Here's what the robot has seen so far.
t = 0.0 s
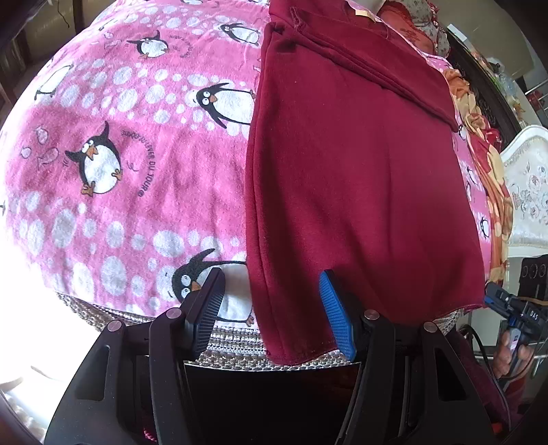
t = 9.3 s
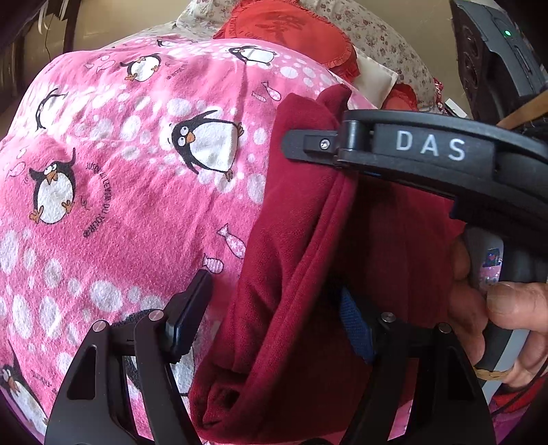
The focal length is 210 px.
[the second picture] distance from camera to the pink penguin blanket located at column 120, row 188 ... 10.4 centimeters
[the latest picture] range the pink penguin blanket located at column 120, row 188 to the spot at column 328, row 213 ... 11.9 centimeters
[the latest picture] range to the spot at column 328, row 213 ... 8.8 centimeters
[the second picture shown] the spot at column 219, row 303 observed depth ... 11.2 centimeters
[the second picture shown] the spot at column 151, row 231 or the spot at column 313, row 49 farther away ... the spot at column 313, row 49
